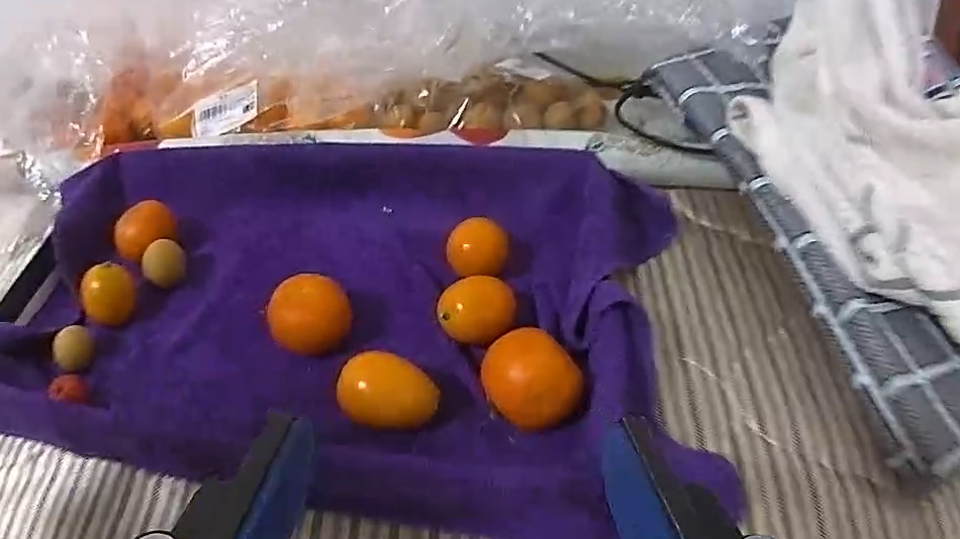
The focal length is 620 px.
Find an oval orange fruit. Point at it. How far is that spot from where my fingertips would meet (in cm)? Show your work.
Where the fingertips would meet: pixel (462, 438), depth ~ 12.9 cm
Oval orange fruit: pixel (475, 308), depth ~ 27.1 cm
Forward = object depth - fingertip depth = 27.1 - 12.9 = 14.2 cm
Right of the fingertips ~ 0.7 cm
Down from the fingertips ~ -1.9 cm
Distance = sqrt(forward**2 + right**2 + down**2) = sqrt(14.2**2 + 0.7**2 + (-1.9)**2) = 14.3 cm
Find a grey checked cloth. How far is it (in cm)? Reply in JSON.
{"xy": [947, 418], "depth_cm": 20.4}
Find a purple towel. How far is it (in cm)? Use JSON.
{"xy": [189, 382], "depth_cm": 27.9}
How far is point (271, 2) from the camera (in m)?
0.419
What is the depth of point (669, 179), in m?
0.367
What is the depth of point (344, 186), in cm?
36.9
